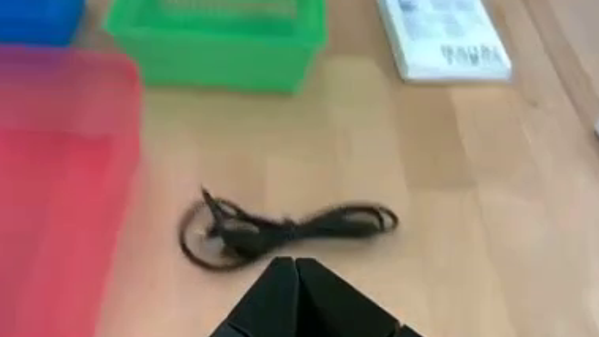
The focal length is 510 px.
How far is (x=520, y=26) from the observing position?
48.8cm

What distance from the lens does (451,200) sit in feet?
1.168

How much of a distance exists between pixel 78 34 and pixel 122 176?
166 mm

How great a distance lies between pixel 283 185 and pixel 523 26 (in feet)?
0.943

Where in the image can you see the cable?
[285, 225]

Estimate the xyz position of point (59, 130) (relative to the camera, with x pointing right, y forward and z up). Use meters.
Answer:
(-0.173, 0.351, 0.028)

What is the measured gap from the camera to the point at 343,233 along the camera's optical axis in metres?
0.313

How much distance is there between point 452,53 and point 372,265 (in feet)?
0.662

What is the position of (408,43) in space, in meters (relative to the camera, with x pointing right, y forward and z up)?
(0.085, 0.430, 0.099)

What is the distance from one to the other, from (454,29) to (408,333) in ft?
1.360

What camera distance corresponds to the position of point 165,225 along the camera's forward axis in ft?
1.032

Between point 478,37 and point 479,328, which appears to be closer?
point 479,328

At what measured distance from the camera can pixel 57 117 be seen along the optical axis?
0.352 meters

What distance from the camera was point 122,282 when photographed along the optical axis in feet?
0.942

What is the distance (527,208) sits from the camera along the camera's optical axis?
14.15 inches

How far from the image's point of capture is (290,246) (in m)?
0.318

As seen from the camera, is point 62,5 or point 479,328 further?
point 62,5

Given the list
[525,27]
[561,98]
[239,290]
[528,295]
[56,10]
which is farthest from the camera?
[525,27]
